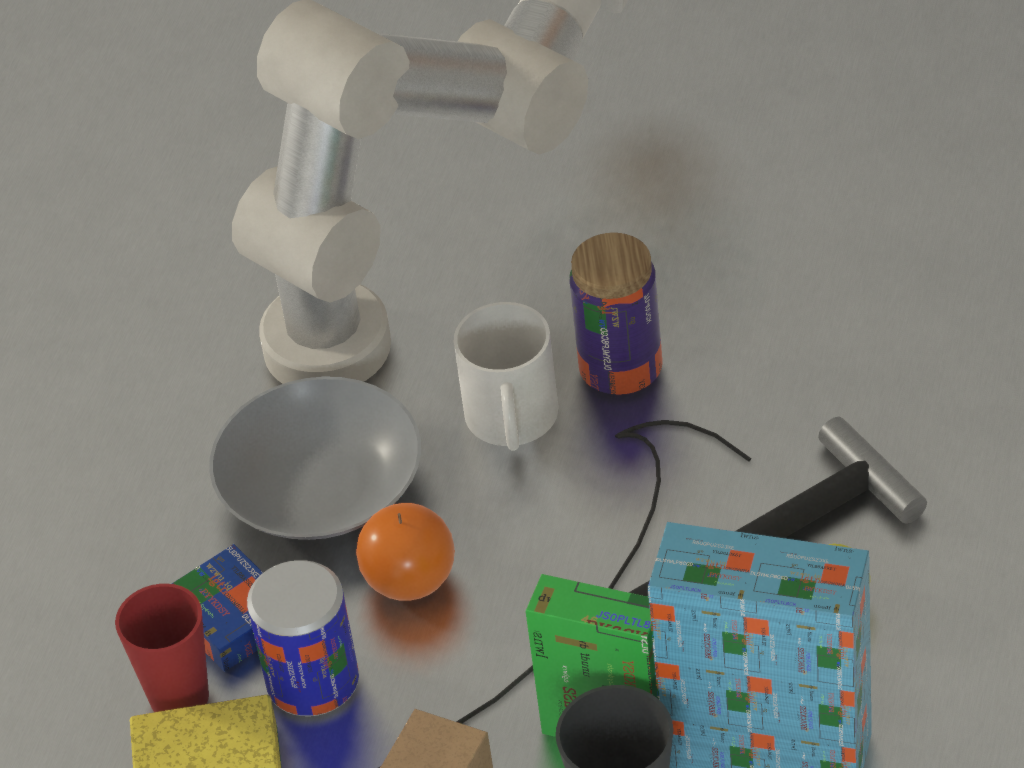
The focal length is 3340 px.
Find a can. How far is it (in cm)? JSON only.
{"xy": [303, 637], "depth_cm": 254.0}
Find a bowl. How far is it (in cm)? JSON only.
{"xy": [315, 457], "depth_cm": 279.6}
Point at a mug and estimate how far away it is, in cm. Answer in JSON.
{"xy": [506, 373], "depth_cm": 272.5}
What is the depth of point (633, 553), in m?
2.696
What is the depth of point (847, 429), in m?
2.736
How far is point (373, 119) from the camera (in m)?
2.701
